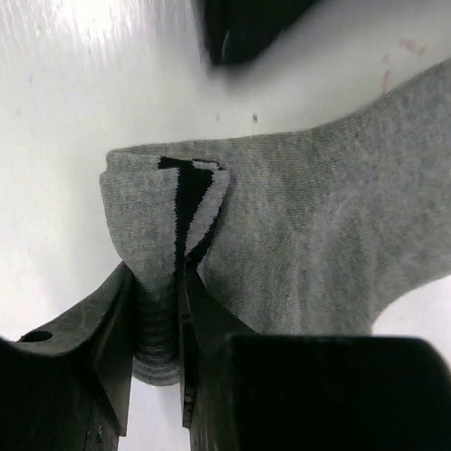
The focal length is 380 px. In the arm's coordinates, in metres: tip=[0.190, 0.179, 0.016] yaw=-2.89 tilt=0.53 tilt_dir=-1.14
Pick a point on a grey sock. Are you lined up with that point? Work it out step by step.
Grey sock: at (344, 215)
Spot straight below the gripper: (157, 266)
Gap right in the picture ≈ 0.069 m
Gap up in the picture ≈ 0.024 m
Picture right, in the arm's axes = (cos(yaw), sin(yaw)) = (cos(-2.89), sin(-2.89)) = (-0.969, -0.249)
Picture up, in the arm's axes = (-sin(yaw), cos(yaw)) = (0.249, -0.969)
Move = gap right × picture right + gap up × picture up = 0.069 × (-0.969, -0.249) + 0.024 × (0.249, -0.969) = (-0.061, -0.040) m
New position = tip + move = (0.190, 0.179) + (-0.061, -0.040) = (0.129, 0.139) m
Length of the move = √((-0.061)² + (-0.040)²) = 0.073 m
Lined up (within 0.02 m)? 0.073 ≥ 0.02, so no
